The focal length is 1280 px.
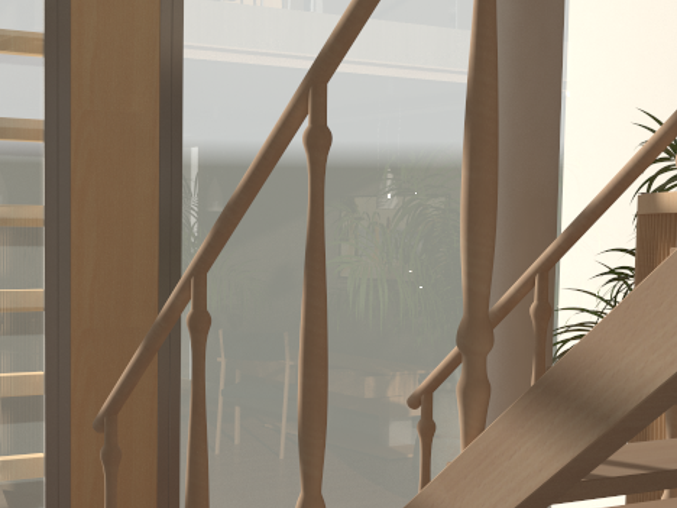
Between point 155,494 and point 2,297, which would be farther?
point 155,494

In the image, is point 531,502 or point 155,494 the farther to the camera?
point 155,494

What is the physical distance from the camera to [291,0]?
5186mm

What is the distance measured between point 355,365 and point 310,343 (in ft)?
10.6

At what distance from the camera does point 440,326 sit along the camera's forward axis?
567 centimetres

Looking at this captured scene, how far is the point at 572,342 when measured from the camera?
612 centimetres

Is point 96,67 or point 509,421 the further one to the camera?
point 96,67

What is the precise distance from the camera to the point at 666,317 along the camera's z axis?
155 cm

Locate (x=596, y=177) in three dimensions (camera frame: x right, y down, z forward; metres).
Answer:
(1.21, -0.35, 6.18)

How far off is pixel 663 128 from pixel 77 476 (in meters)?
2.74

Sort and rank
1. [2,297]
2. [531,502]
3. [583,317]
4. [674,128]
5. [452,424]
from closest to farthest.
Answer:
[531,502] → [674,128] → [2,297] → [452,424] → [583,317]

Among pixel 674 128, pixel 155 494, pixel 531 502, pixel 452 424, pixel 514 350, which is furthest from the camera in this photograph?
pixel 452 424

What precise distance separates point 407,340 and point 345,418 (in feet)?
1.48

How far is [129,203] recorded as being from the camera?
4.78 m

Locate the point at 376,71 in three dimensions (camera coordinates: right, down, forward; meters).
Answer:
(0.16, -0.75, 5.43)

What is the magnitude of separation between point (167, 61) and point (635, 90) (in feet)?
8.25

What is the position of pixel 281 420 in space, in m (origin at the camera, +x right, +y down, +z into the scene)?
(-0.23, 0.68, 5.21)

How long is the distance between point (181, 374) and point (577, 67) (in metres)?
2.44

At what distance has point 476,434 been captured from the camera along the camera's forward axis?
6.12ft

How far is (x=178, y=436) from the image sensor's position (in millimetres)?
4923

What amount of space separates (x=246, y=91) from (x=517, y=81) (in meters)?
1.75

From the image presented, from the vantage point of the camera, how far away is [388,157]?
18.0ft

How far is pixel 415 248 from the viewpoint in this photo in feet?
18.3
